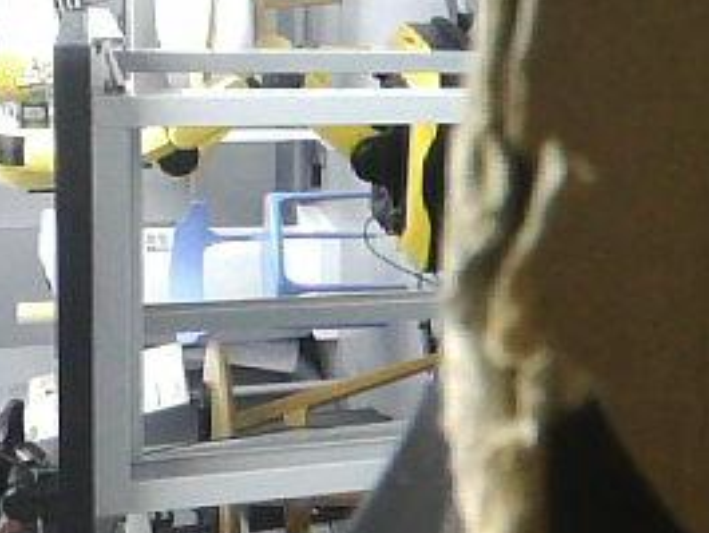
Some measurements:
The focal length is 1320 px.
The spot at pixel (49, 435) is less than 4 metres from camera, true? Reply YES or NO. Answer: YES
Please tell me the depth of the spot at pixel (148, 470) as seen from the camera. I need it in metres. Leave out the unit. Answer: 2.03
Estimate how far from the lens the spot at pixel (135, 445) is. I need it in metres. Leave out the unit. Answer: 2.00
How much distance separates the camera from the spot at pixel (68, 282) in metres? Leave out the unit. Answer: 1.88
From this vantage point, how far off is the spot at pixel (127, 368) in metres? Leave out the unit. Answer: 1.95
Looking at this photo, what's the depth of the spot at pixel (322, 443) in metres? Leave out the unit. Answer: 2.16
